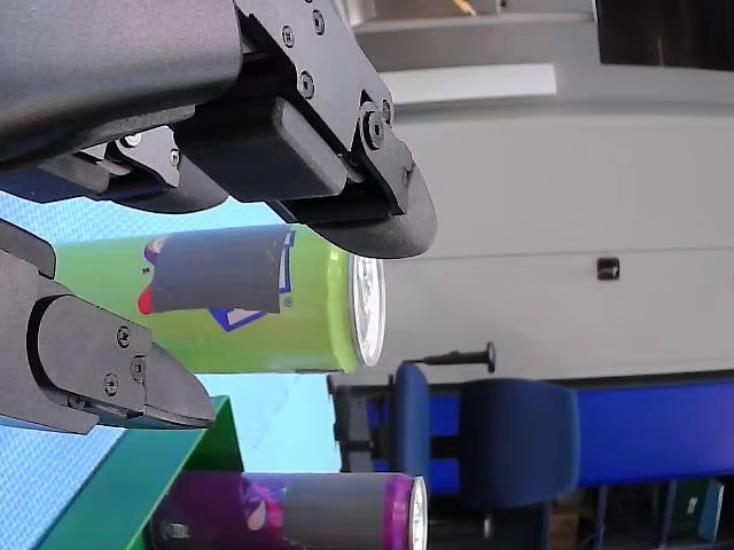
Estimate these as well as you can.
The estimated depth of the surface at [629, 99] from the camera is 2.50 m.
Ranking the surface at [349, 410] and the surface at [226, 238] by depth, the farther comes out as the surface at [349, 410].
In this image, the depth of the surface at [516, 490] is roughly 2.40 m.
Relative to the camera, the surface at [639, 490] sits at a depth of 2.93 m.
The surface at [629, 99] and the surface at [226, 238] sit about 2.63 m from each other.
